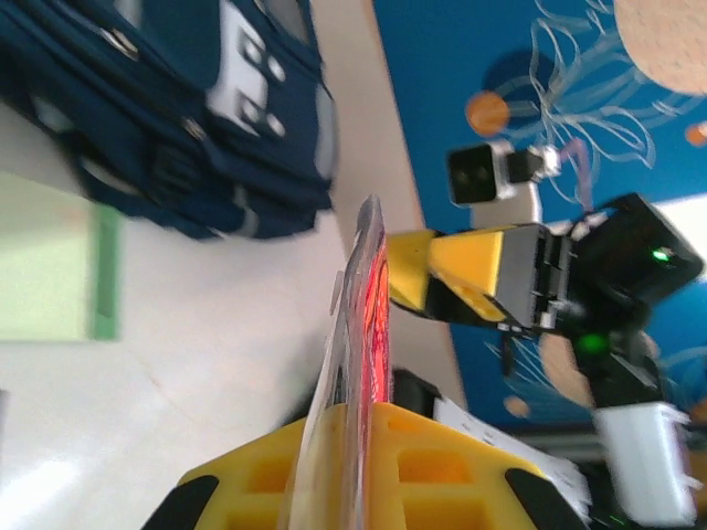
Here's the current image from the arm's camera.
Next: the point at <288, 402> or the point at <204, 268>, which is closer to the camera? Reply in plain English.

That's the point at <204, 268>.

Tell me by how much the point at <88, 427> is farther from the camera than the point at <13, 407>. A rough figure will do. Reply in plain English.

36 mm, approximately.

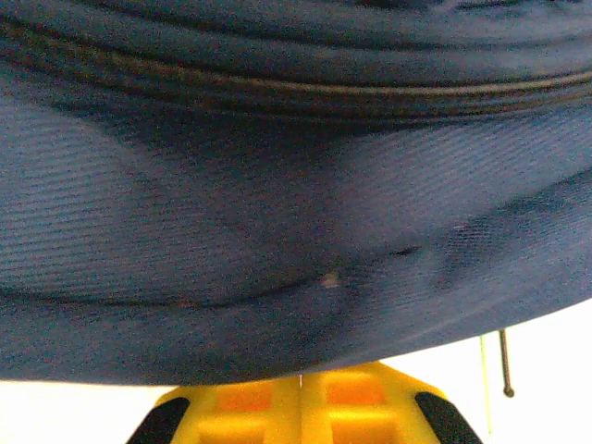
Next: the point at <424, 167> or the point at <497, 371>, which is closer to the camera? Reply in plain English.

That's the point at <424, 167>.

